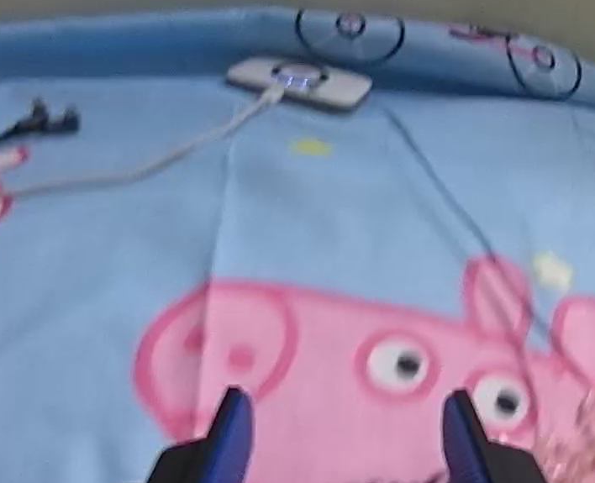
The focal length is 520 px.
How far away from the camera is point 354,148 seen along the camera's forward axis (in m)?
0.312

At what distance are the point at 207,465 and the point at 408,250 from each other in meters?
0.182

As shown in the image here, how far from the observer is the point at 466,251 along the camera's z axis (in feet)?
0.823

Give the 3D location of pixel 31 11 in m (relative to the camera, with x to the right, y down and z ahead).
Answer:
(-0.219, -0.190, 0.353)

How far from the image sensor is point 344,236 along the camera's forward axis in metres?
0.252

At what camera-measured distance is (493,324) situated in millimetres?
217

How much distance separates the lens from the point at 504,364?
0.201 metres

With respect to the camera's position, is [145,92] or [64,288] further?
[145,92]

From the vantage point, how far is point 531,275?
241 millimetres

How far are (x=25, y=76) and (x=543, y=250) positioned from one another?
0.389 meters

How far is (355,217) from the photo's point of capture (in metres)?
0.264

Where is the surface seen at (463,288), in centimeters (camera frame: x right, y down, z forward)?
(7.7, 2.1, 23.2)

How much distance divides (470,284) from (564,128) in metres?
0.205

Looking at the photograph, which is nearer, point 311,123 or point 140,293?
point 140,293

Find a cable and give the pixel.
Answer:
[237,121]

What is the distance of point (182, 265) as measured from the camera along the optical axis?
23.1 cm

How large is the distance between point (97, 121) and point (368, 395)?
24.9cm

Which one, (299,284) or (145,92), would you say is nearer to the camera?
(299,284)
